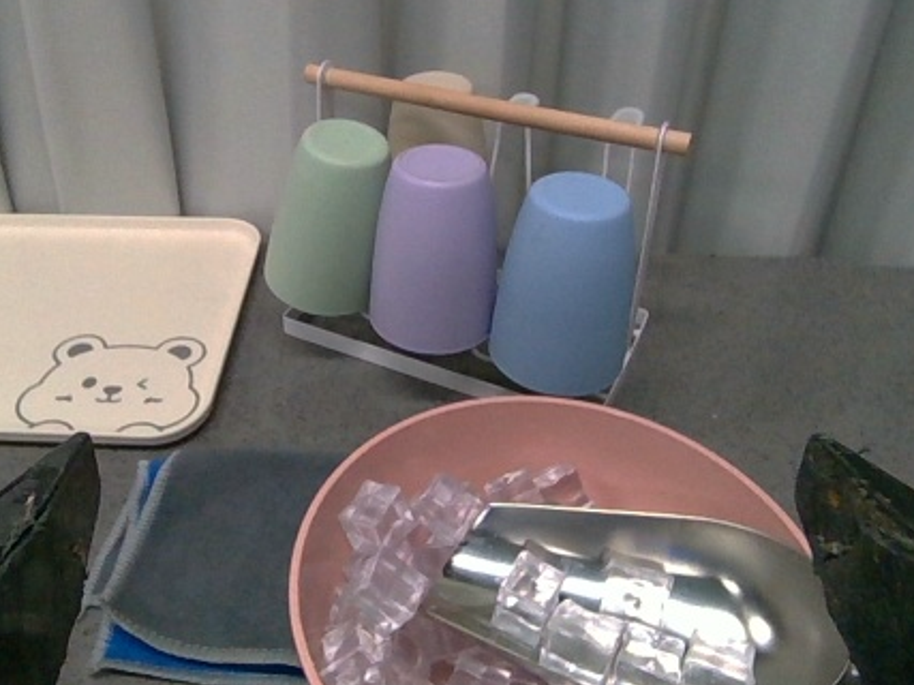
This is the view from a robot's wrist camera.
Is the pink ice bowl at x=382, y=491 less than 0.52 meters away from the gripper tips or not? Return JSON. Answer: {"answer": true}
